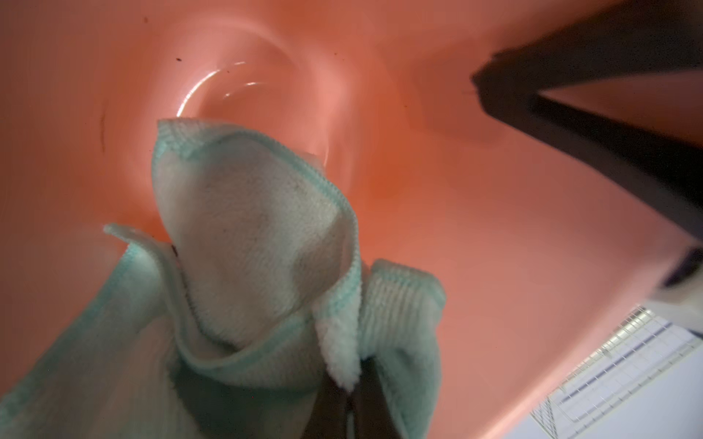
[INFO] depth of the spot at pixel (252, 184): 3.9in
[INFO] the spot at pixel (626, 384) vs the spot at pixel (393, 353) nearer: the spot at pixel (393, 353)
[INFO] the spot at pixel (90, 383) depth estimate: 3.4in
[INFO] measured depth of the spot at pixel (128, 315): 3.7in
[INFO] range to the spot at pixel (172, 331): 3.4in
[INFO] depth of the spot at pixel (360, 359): 3.1in
